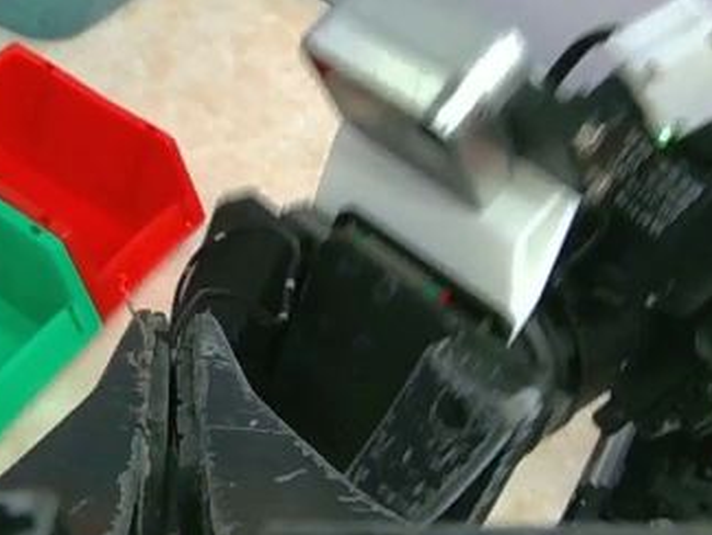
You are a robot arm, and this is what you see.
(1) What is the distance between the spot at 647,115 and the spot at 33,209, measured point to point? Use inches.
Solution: About 17.1 inches.
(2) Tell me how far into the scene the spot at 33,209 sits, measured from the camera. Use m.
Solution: The depth is 0.546 metres.
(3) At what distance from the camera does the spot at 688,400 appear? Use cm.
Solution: I'd estimate 33.3 centimetres.
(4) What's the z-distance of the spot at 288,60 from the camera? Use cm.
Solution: 84.1 centimetres.
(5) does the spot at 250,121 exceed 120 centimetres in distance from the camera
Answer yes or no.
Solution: No
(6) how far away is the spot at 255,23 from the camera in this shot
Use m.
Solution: Somewhere near 0.860 metres.
